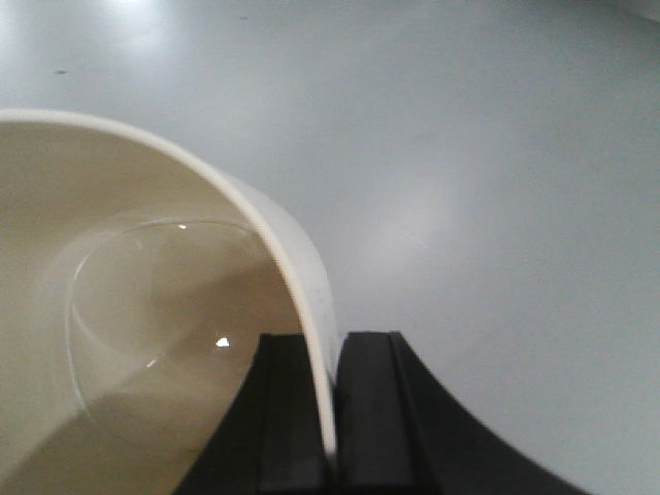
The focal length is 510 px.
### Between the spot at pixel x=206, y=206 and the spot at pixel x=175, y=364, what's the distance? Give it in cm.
approx 5.8 cm

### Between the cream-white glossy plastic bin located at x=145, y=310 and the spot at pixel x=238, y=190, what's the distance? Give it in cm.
approx 8.6 cm

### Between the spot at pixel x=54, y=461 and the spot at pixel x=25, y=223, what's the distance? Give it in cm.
approx 7.3 cm

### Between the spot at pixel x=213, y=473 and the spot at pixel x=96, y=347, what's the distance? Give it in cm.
approx 12.0 cm

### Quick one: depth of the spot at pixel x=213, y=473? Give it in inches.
Somewhere near 2.9 in.

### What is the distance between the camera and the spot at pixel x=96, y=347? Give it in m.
Close to 0.175 m.

